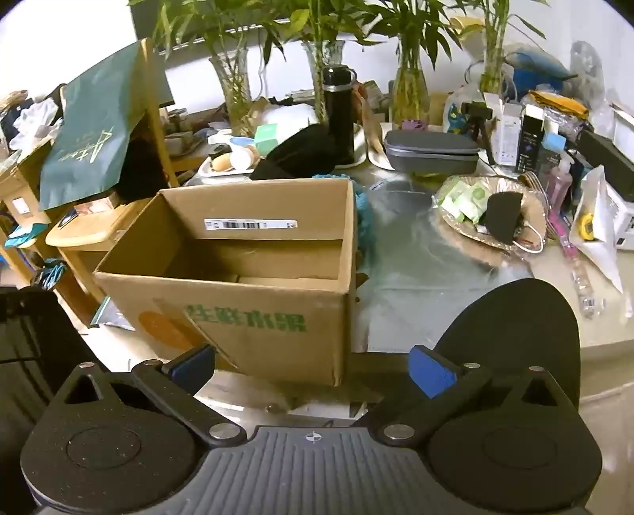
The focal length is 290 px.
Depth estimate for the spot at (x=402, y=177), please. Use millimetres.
~623 mm
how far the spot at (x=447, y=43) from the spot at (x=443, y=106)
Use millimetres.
~288 mm
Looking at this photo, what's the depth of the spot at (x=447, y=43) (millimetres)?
~529 mm
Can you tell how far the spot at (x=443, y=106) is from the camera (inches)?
~31.6 in
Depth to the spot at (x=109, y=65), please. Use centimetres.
~66.0 cm
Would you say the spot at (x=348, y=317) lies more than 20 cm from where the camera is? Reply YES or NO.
YES
